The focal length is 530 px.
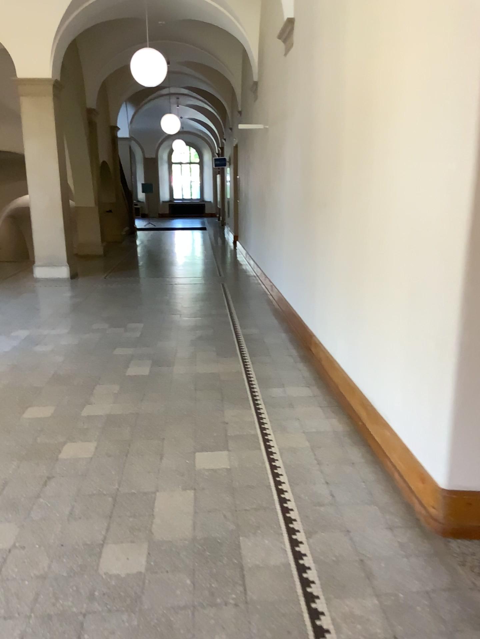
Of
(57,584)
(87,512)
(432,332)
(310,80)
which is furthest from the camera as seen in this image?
(310,80)

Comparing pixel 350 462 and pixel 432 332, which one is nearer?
pixel 432 332

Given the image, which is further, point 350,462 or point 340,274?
point 340,274

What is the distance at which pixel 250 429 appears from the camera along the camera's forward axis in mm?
3453

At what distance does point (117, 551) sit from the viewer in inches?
90.0

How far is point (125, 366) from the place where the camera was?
464 centimetres

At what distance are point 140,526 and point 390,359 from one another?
1576mm

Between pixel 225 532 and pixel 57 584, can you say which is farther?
pixel 225 532

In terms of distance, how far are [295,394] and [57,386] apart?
1.86m

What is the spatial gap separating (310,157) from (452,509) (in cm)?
344

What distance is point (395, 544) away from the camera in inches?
92.0

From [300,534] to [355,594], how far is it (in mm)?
399

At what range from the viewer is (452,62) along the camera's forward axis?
2166 millimetres

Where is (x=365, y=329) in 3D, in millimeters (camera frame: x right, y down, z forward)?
(809, 109, 3408)

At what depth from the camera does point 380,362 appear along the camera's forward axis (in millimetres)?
3125

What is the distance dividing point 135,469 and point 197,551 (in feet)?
2.63

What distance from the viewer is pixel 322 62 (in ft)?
14.2

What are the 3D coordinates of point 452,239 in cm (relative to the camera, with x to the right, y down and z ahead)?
(88, -30, 220)

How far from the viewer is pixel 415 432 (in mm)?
2639

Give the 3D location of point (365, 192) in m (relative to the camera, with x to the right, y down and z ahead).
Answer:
(0.79, -0.76, 3.35)

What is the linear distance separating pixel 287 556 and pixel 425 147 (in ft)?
6.31

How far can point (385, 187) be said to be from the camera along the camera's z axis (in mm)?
2992

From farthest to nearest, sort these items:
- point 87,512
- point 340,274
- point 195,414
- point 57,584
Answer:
point 340,274
point 195,414
point 87,512
point 57,584
